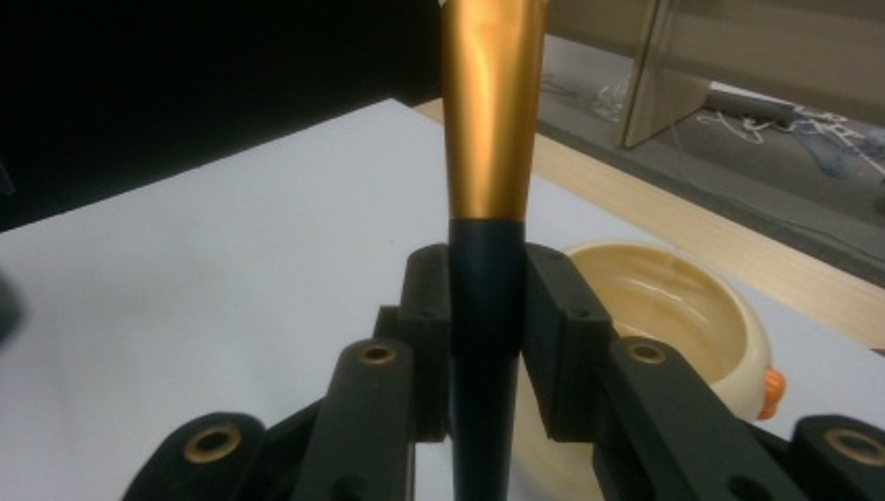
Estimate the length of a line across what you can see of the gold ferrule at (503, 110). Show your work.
Real span ≈ 1.6 cm
Edges: (445, 110), (535, 110)
Apparent span = 535 - 445 = 90 px
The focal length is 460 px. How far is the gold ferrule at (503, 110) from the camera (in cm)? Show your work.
Depth = focal length * real span / apparent span = 460 * 1.6 / 90 = 8.2 cm
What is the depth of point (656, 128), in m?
1.869
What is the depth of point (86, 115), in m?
0.581
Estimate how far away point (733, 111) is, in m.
2.012
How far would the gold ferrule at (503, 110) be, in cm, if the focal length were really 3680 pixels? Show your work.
Depth = focal length * real span / apparent span = 3680 * 1.6 / 90 = 65.4 cm
